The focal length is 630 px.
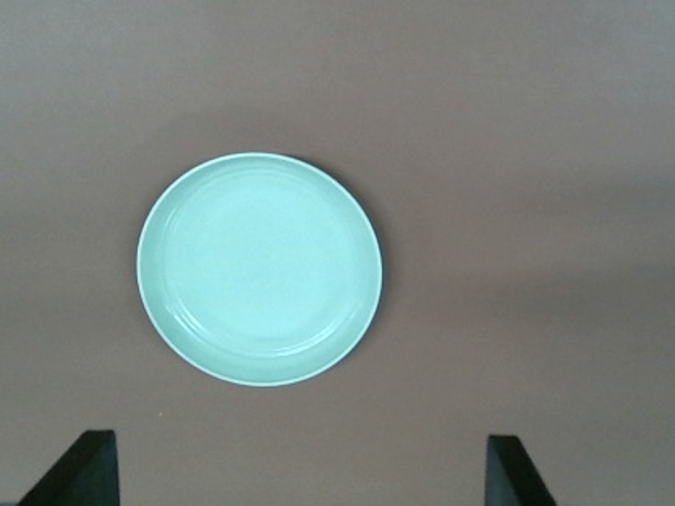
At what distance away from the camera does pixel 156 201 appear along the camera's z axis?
0.522m

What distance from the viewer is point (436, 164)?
503 mm

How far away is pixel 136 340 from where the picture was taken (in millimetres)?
559

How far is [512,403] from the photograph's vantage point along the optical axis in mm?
560

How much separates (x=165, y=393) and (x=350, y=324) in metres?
0.183

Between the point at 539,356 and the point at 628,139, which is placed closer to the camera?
the point at 628,139

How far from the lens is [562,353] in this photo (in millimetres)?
544

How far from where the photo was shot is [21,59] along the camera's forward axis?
0.494 metres

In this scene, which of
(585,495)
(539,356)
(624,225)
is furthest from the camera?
(585,495)

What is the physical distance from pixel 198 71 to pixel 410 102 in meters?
0.170

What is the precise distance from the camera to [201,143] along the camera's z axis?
0.507 metres

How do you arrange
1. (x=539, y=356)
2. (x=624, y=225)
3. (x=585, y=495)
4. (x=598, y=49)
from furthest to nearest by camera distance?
(x=585, y=495) > (x=539, y=356) > (x=624, y=225) > (x=598, y=49)

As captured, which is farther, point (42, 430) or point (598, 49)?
point (42, 430)

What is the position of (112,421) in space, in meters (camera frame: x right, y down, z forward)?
(-0.206, 0.154, 0.583)

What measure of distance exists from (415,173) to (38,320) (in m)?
0.354

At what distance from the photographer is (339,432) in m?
0.575

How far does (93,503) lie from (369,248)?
1.245ft

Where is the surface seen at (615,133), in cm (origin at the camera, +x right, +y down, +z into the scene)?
(22.3, -9.6, 49.1)

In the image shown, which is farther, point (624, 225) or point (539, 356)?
point (539, 356)

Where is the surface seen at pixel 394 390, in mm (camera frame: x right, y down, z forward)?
(50, 121, 561)

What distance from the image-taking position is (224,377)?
53.8cm

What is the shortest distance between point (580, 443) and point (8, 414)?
1.713 feet

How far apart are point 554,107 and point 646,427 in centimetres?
30.1
